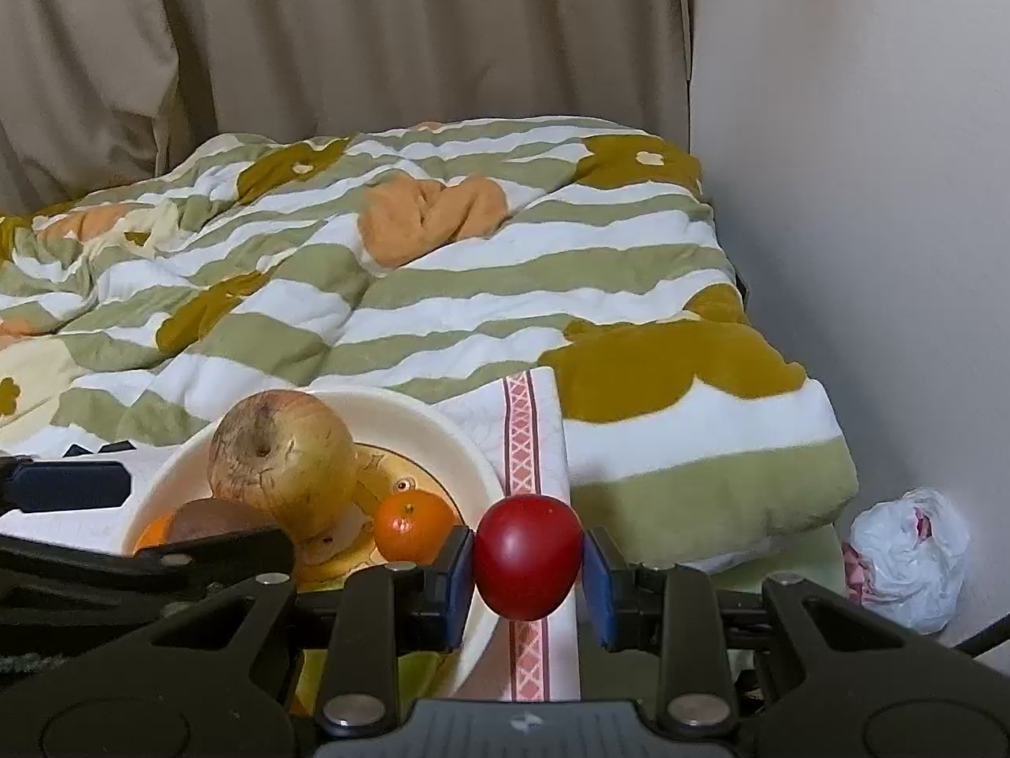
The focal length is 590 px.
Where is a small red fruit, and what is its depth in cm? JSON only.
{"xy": [526, 557], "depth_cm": 13.1}
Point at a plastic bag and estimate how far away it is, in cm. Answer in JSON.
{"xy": [911, 543], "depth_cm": 51.3}
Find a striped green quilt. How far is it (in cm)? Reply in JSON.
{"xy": [430, 263], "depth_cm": 78.1}
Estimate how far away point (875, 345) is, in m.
0.641
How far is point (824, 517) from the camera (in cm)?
41.2
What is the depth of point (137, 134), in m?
1.075
